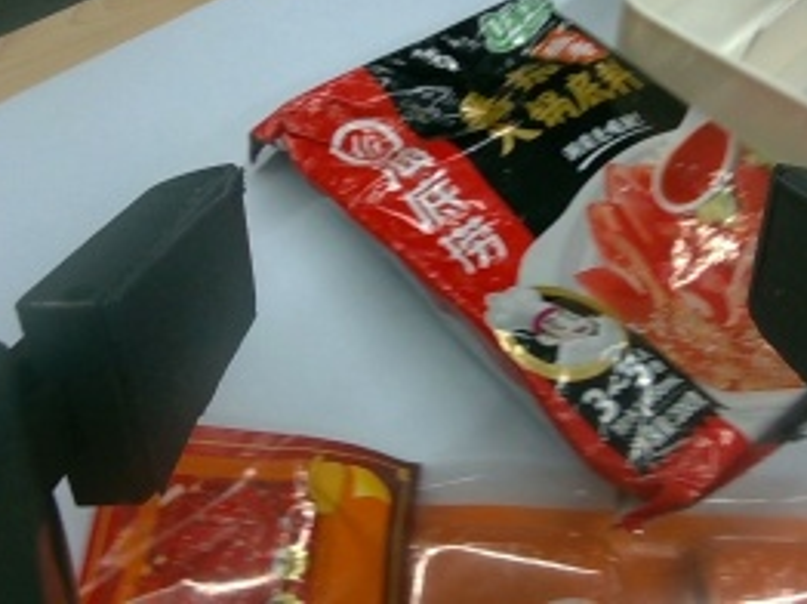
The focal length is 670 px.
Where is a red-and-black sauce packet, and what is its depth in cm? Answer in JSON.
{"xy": [549, 235], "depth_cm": 22.1}
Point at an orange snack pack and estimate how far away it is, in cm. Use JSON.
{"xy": [669, 565], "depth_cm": 17.7}
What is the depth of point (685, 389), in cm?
17.8
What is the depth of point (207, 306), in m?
0.086
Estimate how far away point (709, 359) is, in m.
0.191
